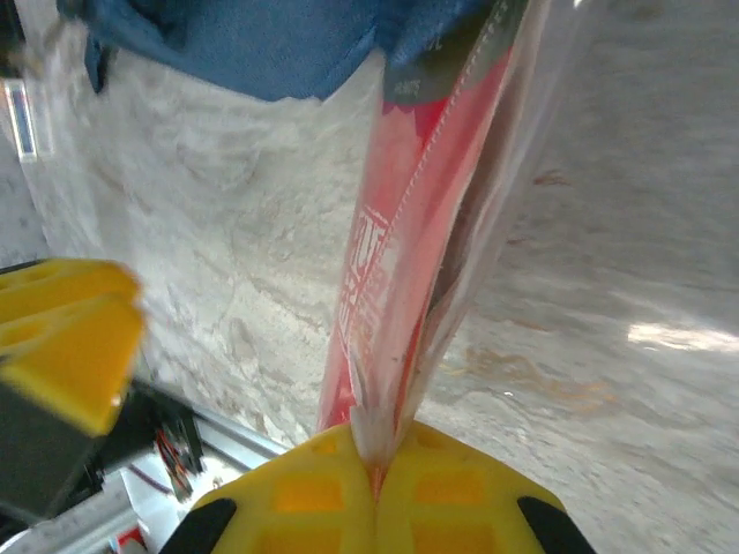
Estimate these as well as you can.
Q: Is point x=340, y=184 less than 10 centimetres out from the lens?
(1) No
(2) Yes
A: (1) No
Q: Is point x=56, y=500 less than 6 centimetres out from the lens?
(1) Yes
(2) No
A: (2) No
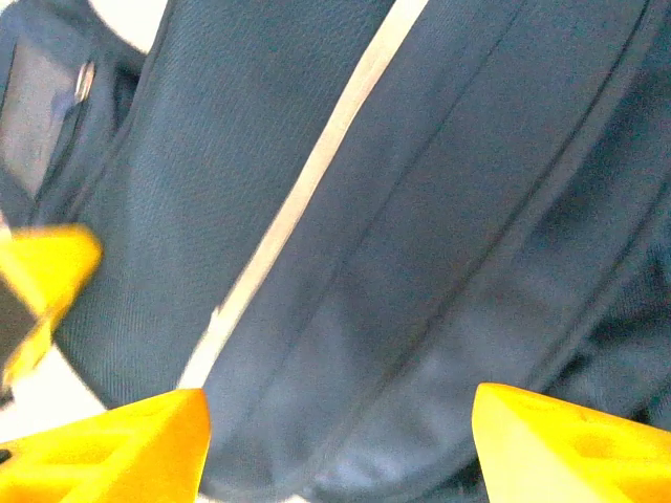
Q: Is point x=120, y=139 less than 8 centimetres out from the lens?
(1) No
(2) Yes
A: (1) No
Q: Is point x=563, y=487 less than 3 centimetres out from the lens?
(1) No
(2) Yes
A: (1) No
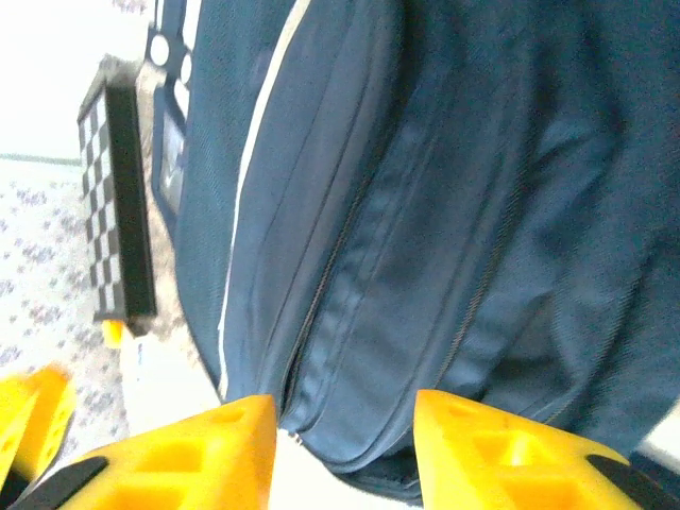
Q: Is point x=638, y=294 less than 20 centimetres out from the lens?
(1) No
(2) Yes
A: (2) Yes
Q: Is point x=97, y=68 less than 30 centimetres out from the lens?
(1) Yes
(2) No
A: (2) No
